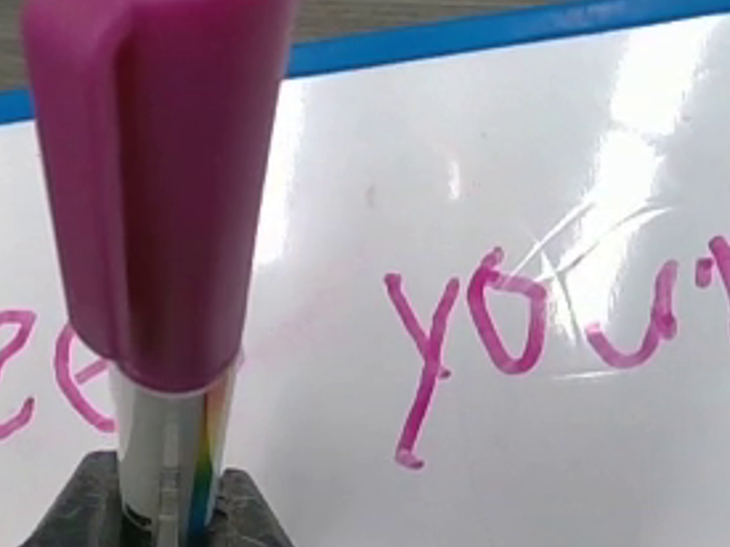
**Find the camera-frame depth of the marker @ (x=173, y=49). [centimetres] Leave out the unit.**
5.4

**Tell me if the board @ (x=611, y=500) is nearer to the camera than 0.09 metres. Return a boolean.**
False

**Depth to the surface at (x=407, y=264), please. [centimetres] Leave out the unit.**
18.0

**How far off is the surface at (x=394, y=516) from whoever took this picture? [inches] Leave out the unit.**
7.0

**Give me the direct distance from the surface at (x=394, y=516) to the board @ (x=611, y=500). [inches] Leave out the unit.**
1.4

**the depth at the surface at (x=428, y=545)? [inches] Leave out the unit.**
7.0

